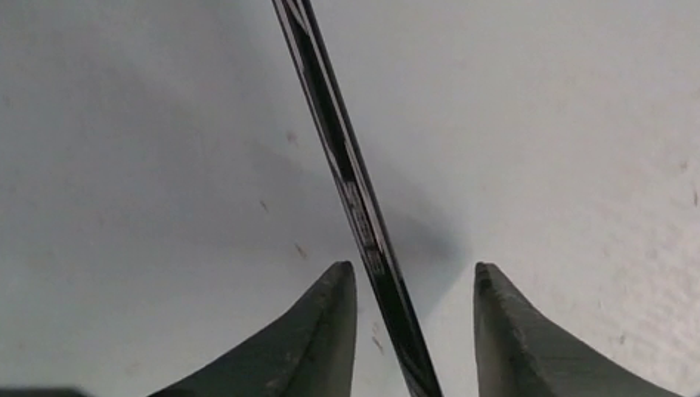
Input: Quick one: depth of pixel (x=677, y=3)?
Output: about 13.7 centimetres
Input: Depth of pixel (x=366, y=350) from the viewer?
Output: about 16.6 centimetres
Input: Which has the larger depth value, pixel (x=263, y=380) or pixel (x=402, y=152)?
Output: pixel (x=402, y=152)
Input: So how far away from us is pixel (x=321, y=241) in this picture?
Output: about 16.1 centimetres
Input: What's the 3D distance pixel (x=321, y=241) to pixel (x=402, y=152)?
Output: about 3.0 centimetres
